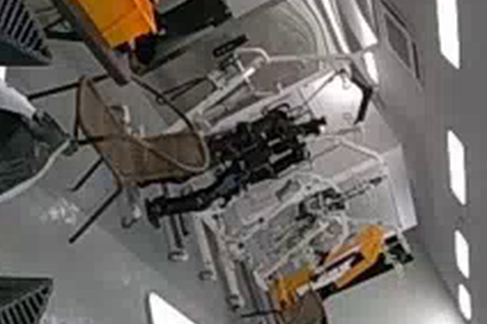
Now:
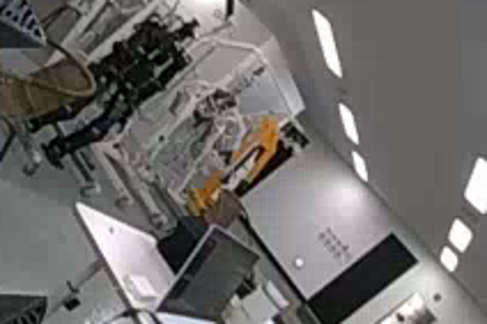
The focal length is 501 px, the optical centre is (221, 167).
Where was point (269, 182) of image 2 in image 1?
[360, 290]
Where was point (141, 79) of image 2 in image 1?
[256, 162]
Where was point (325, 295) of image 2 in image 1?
out of view
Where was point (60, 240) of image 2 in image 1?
[134, 300]
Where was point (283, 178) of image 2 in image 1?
[376, 290]
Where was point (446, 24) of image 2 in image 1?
out of view
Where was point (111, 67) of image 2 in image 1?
[229, 145]
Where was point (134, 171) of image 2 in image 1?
[226, 246]
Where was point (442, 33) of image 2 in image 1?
out of view
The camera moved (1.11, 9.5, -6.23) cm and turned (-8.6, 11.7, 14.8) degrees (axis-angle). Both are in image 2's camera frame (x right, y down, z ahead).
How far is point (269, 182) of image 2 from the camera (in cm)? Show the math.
In image 1: (360, 290)
Lens distortion: small
With the camera's turn undone = (360, 290) rotated by (8.6, -11.7, -14.8) degrees = (269, 186)
Disparity in y = 186 - 182 = 4 px, too small to triangulate
Estimated depth ≈ 849.3 cm
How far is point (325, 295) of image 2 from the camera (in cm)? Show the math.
In image 1: out of view, so can't triangulate
Estimated depth ≈ 809.9 cm
